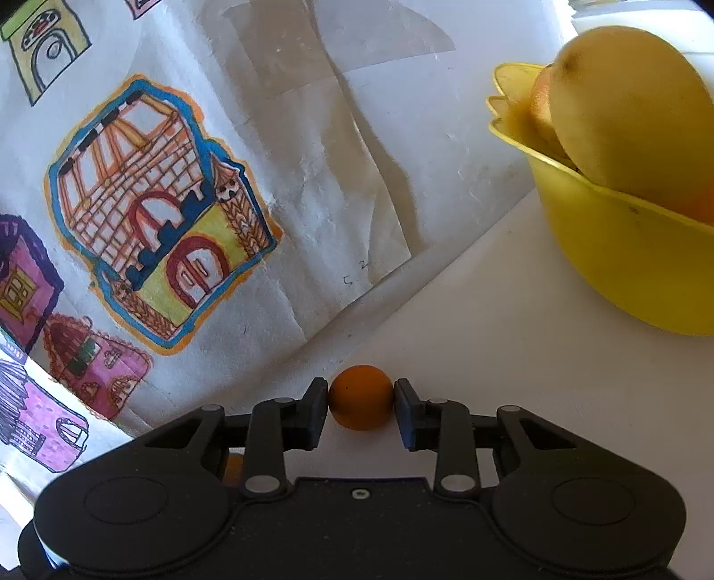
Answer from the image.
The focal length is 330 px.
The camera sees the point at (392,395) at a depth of 14.3 cm.
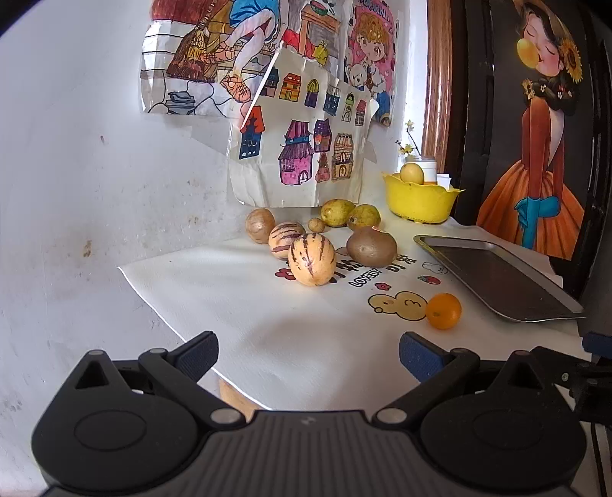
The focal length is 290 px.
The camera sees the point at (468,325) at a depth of 24.3 cm.
